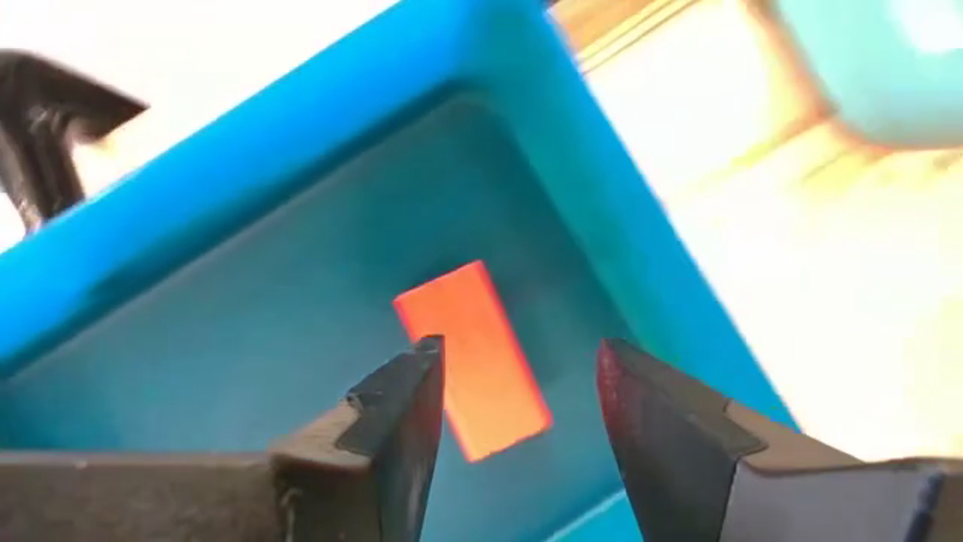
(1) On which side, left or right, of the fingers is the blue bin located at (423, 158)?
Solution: left
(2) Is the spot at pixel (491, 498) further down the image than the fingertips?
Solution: yes
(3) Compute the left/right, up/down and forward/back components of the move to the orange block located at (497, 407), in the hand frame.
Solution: 0.6 cm to the left, 3.9 cm down, 3.7 cm forward
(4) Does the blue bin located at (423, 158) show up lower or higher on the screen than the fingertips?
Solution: higher
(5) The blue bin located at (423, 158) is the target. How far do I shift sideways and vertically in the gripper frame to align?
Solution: 3.4 cm to the left, 3.4 cm up
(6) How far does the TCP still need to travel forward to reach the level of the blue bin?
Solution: approx. 9.4 cm
